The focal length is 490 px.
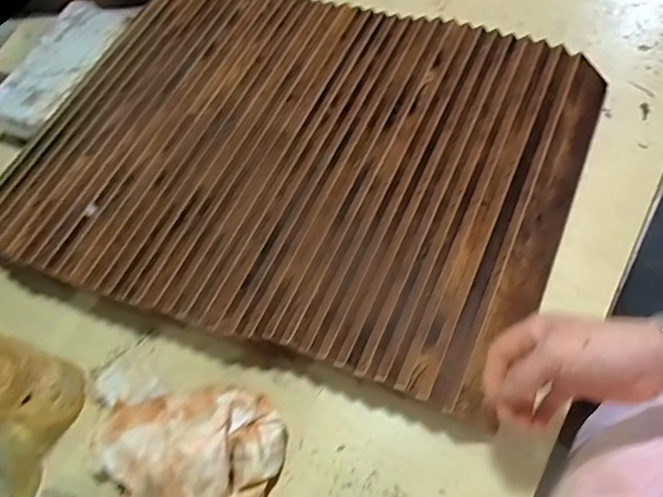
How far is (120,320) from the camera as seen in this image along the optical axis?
23.21 inches

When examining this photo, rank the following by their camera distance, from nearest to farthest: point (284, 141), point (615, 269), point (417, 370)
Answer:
point (417, 370), point (615, 269), point (284, 141)

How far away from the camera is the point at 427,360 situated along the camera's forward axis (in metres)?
0.45

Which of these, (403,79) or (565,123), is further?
(403,79)

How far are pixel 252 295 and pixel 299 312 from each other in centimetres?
5.3

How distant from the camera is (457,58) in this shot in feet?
2.00

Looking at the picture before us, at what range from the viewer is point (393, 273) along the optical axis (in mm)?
491

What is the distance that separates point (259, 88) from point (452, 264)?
333mm

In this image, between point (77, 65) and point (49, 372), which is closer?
point (49, 372)

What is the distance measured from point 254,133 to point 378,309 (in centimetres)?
27.1

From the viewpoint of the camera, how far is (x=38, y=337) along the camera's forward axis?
1.980 ft

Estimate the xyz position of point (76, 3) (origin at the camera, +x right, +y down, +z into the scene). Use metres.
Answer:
(-0.346, -0.339, 0.770)

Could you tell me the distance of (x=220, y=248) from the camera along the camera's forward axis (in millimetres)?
540

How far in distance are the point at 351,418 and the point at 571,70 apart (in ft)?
1.57

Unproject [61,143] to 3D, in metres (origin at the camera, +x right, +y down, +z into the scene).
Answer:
(-0.314, -0.123, 0.649)

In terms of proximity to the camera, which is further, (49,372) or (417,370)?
(49,372)

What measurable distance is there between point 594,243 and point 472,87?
0.775ft

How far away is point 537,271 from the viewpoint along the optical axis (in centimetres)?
48.1

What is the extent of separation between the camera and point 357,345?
46.4 cm

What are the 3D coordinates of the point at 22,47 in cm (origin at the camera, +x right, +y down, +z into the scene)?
(-46.4, -30.5, 85.8)

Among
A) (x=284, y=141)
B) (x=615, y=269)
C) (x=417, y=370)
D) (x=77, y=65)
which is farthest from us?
(x=77, y=65)

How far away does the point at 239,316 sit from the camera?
0.50m

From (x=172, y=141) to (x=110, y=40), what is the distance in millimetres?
217
